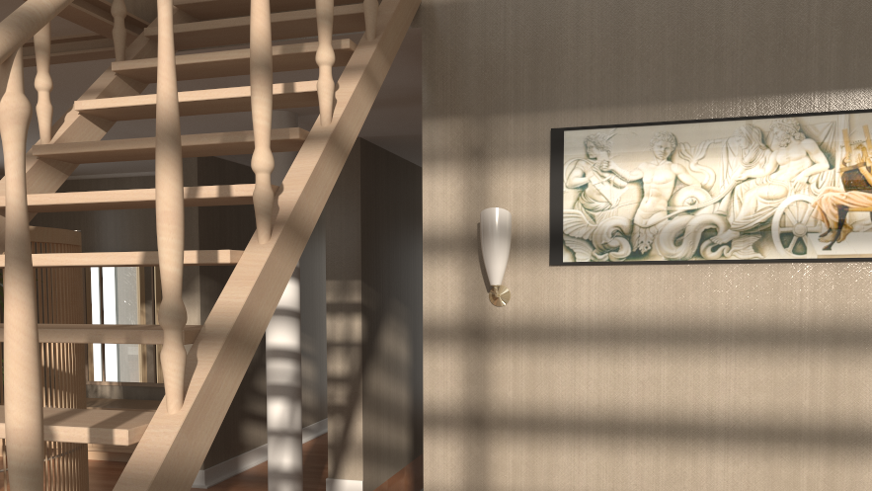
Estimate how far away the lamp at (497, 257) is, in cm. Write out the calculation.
Edges: (495, 207), (495, 306)
Physical size ≈ 36.0 cm
Size in the image = 306 − 207 = 99 px
Focal length ≈ 880 px
Depth = focal length × physical size / size in the image = 880 × 36.0 / 99 = 320.0 cm
